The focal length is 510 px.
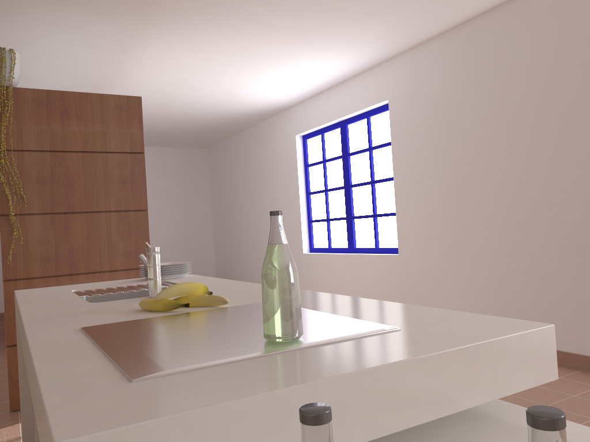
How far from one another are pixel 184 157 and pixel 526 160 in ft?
20.3

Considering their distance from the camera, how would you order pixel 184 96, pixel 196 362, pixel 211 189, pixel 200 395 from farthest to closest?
pixel 211 189
pixel 184 96
pixel 196 362
pixel 200 395

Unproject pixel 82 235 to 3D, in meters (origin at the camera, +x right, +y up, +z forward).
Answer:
(-1.39, -0.10, 3.34)

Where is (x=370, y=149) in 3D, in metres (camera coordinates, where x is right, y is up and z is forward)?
(0.76, 0.72, 5.11)

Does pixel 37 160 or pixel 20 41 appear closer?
pixel 37 160

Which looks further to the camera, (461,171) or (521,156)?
(461,171)

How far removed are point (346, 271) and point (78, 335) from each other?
442 cm

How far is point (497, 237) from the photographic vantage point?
373 centimetres

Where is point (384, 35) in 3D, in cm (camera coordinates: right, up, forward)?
(71, 148, 406)

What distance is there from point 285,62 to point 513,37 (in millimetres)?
1903

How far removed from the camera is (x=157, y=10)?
336cm

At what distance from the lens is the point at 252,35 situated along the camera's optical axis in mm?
3899

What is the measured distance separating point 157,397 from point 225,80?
15.3 ft

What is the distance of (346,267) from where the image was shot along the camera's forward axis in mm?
5395

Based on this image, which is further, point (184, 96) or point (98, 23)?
point (184, 96)

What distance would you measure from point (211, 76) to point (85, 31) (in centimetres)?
138

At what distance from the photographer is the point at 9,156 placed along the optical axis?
3.16 meters

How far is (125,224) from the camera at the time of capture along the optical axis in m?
3.48

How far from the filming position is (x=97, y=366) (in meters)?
0.82

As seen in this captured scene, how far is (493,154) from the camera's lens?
373 cm

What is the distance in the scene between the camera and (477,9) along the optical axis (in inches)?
144

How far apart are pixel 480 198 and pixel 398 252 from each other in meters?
1.04

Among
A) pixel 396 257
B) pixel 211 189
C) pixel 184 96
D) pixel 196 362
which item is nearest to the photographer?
pixel 196 362
